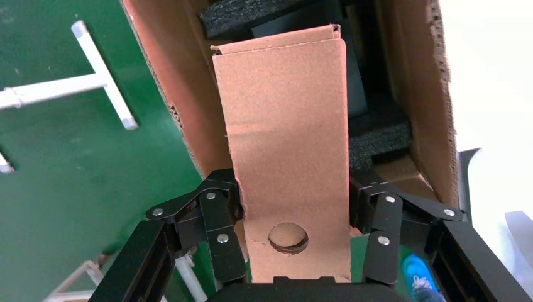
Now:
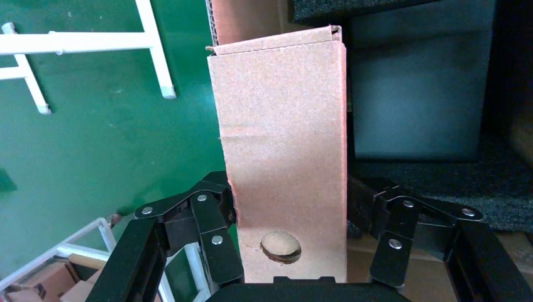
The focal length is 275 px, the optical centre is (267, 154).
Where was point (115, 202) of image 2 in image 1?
[98, 243]
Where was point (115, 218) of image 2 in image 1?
[102, 258]
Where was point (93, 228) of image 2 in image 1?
[82, 273]
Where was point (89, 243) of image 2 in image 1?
[80, 287]
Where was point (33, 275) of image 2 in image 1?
out of view
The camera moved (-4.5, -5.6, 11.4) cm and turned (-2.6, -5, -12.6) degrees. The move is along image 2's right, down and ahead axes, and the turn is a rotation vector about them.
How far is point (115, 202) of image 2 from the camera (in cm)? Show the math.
Match in image 1: (98, 243)
Lens distortion: small
Corrected for the turn = (98, 243) rotated by (2.6, 5, 12.6) degrees = (118, 192)
Disparity in y = 192 - 202 = -10 px
Pixels from centre = 192 - 154 = 38 px
Depth = (focal length × move down - pixels from centre × move ahead) / disparity = (275 × (-5.6) - 38 × 11.4) / (-10) = (-1540 - 433.2) / (-10) = -1973.2 / (-10) = 197.3 cm
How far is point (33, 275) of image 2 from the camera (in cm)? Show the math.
Match in image 1: out of view, so can't triangulate
Depth ≈ 135.5 cm
